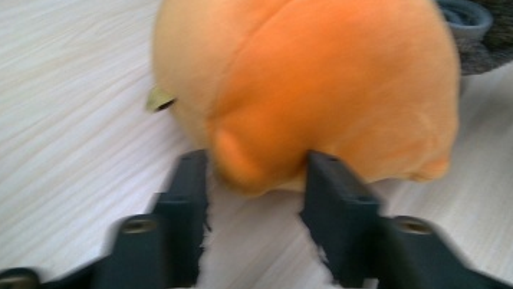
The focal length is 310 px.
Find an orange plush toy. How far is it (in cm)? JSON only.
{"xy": [298, 71], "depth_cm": 9.2}
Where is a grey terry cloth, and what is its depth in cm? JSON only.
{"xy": [490, 20], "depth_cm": 16.1}
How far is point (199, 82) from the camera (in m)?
0.109
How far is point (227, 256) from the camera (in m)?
0.145
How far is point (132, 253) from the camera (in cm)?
6.2
